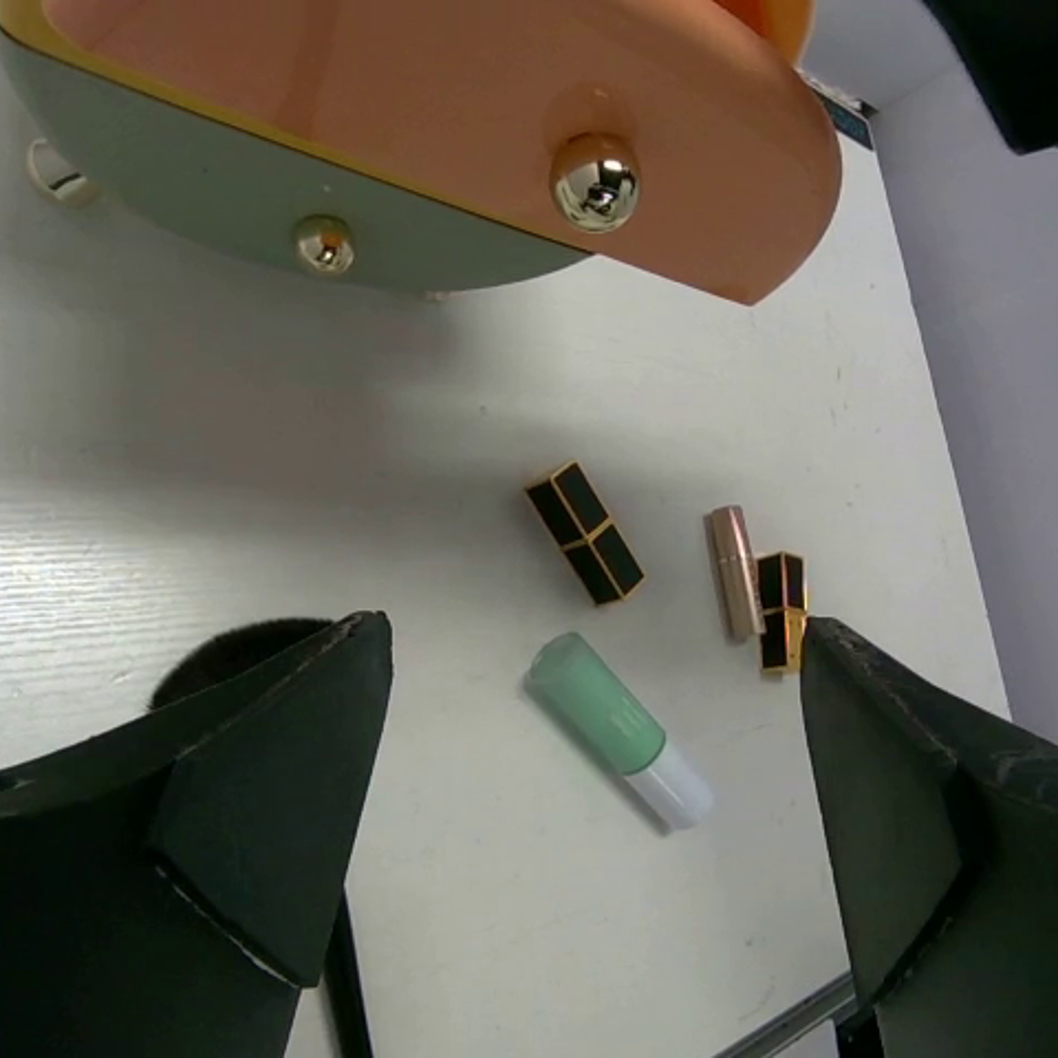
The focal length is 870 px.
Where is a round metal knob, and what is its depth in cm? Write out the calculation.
Location: (591, 170)
Endpoints: (595, 135), (595, 232)
Size in pixels = 232 - 135 = 97 px
Actual size ~ 2.2 cm
Depth = focal length * actual size / size in pixels = 870 * 2.2 / 97 = 19.7 cm
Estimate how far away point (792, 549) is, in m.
0.592
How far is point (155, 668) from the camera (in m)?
0.308
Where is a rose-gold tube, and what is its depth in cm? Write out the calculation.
Location: (730, 545)
Endpoints: (723, 507), (746, 637)
Size in pixels = sqrt((746 - 723)**2 + (637 - 507)**2) = 132 px
Actual size ~ 8.0 cm
Depth = focal length * actual size / size in pixels = 870 * 8.0 / 132 = 52.7 cm
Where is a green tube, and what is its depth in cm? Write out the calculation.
Location: (574, 682)
Endpoints: (541, 651), (651, 761)
Size in pixels = sqrt((651 - 541)**2 + (761 - 651)**2) = 156 px
Actual size ~ 7.6 cm
Depth = focal length * actual size / size in pixels = 870 * 7.6 / 156 = 42.4 cm
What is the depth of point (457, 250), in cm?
35.6
